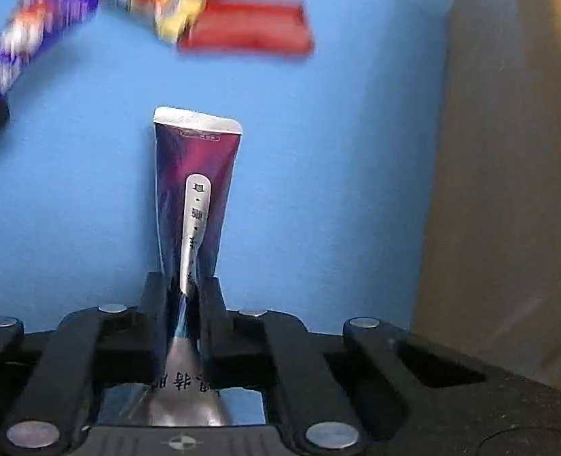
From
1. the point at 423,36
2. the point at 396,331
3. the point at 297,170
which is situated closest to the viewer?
the point at 396,331

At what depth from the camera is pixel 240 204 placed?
0.762ft

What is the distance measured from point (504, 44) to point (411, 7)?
0.183 metres

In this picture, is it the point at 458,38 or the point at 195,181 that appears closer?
the point at 195,181

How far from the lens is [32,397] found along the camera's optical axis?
63mm

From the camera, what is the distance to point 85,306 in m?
0.190

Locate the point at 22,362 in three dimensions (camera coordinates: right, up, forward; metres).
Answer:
(-0.044, -0.025, 0.078)

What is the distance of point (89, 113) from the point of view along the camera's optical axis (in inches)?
9.62

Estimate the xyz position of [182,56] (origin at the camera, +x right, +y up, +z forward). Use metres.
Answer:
(-0.056, 0.100, 0.280)

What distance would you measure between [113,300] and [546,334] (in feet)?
0.514

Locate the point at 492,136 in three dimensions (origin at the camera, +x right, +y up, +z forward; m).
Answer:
(0.086, 0.034, 0.189)

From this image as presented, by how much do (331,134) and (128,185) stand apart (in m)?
0.112

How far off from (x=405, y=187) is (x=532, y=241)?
133mm

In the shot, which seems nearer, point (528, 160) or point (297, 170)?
point (528, 160)

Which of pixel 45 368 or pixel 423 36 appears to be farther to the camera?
pixel 423 36

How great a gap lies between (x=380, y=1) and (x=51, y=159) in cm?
26.9

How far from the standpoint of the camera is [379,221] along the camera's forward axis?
0.802 feet

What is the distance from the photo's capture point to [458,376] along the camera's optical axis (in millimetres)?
79

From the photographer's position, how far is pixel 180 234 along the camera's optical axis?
0.156 meters

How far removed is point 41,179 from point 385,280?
0.166m

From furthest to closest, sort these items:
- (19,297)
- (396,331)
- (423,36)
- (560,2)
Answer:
(423,36), (19,297), (560,2), (396,331)

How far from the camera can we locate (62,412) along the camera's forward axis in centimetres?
6.0

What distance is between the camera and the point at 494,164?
0.179 meters
